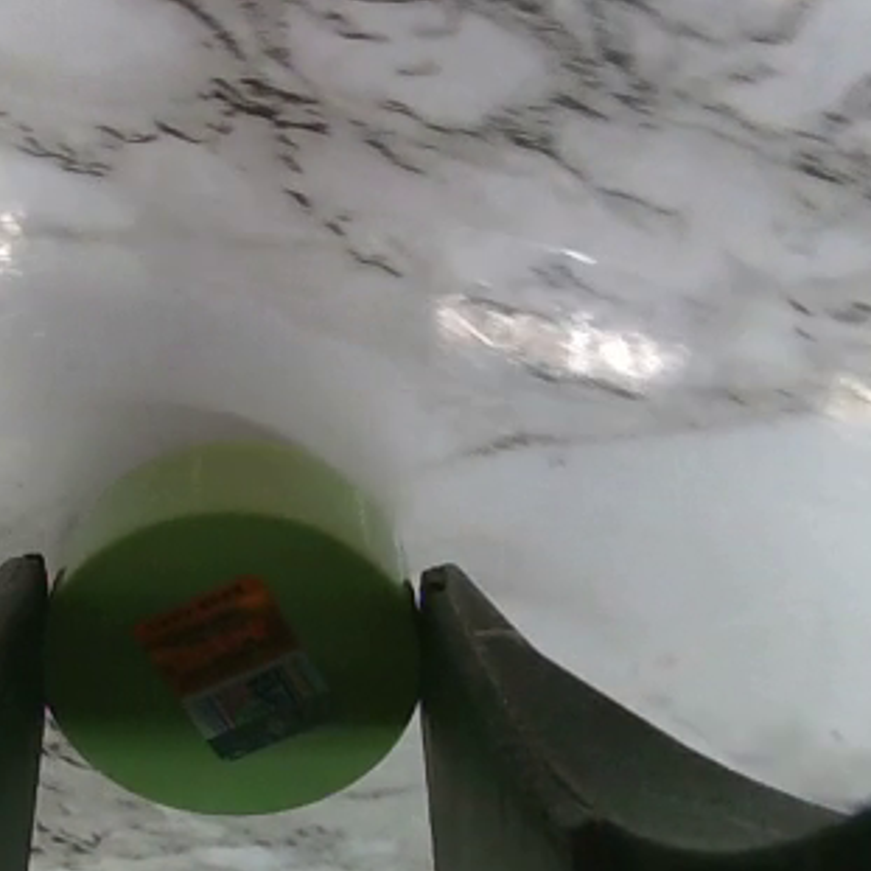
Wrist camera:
How long is the orange label from one end to the other? No need to be exact. Tell me briefly.
Answer:
The longest visible dimension of the orange label is 17mm.
